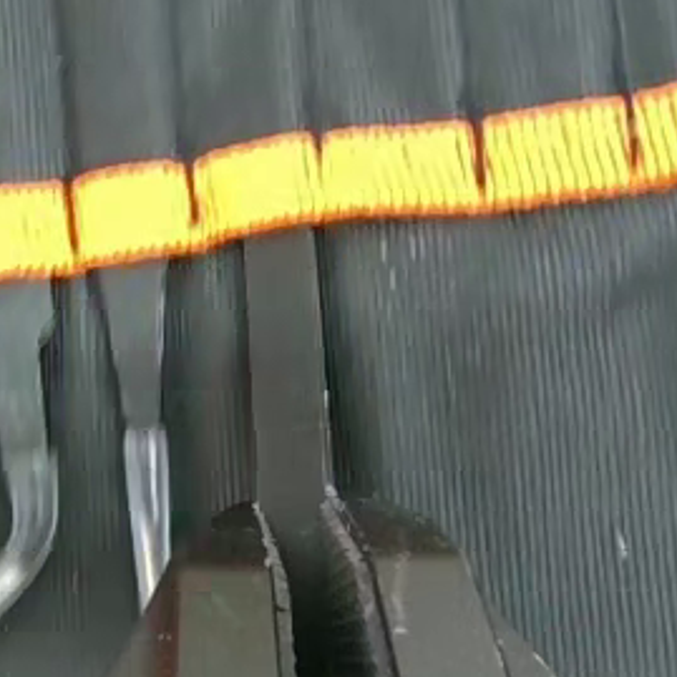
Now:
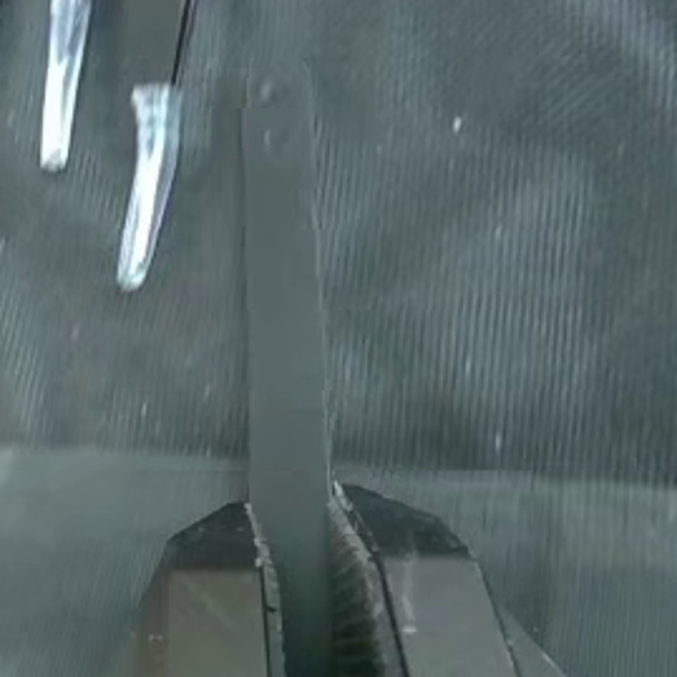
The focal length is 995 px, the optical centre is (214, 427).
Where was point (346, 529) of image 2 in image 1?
on the gripper
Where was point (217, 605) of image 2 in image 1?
on the gripper
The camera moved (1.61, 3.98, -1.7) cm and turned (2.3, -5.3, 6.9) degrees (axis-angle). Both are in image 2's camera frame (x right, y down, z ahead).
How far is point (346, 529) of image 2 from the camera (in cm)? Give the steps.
Match in image 1: it moves with the camera, so can't triangulate
Estimated depth ≈ 8.5 cm
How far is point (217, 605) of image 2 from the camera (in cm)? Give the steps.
Match in image 1: it moves with the camera, so can't triangulate
Estimated depth ≈ 7.3 cm
